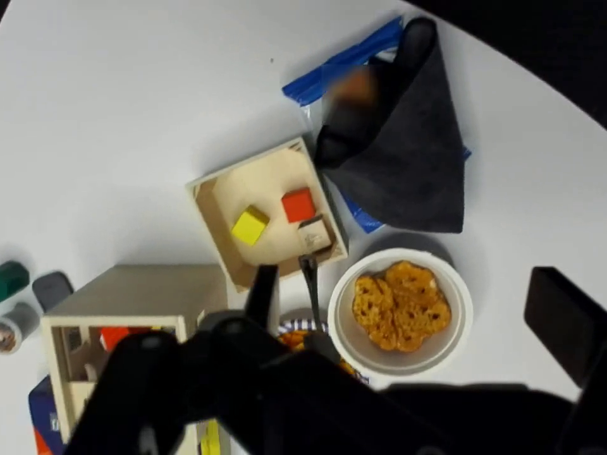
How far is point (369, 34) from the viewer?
47.9 centimetres

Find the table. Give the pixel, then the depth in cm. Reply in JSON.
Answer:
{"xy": [113, 126], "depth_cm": 53.4}

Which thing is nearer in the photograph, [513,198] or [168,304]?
[168,304]

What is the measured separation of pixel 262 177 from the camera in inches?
20.87

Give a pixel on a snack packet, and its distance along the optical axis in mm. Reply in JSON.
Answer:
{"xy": [343, 62], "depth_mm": 480}

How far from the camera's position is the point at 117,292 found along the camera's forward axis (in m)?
0.501

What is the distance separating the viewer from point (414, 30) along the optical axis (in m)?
0.454

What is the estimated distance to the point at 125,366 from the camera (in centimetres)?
10.0

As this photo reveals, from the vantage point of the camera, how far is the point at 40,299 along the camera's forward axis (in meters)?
0.599

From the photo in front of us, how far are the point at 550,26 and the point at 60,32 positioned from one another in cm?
108.3

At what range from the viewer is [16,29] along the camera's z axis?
20.39 inches

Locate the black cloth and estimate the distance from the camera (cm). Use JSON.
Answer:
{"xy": [416, 165], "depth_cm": 43.0}

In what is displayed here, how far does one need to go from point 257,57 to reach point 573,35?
975 millimetres

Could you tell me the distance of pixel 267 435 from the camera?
0.324 ft

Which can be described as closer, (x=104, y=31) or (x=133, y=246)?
(x=104, y=31)

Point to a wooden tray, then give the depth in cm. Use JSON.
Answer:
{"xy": [233, 190], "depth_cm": 53.7}

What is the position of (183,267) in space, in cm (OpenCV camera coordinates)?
(-14.5, 4.9, 56.4)

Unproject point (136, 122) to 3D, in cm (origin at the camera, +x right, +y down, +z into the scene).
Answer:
(-18.9, -11.9, 53.0)

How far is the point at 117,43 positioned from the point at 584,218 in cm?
54.7

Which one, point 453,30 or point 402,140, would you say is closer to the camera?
point 402,140

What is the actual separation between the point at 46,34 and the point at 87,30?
48mm
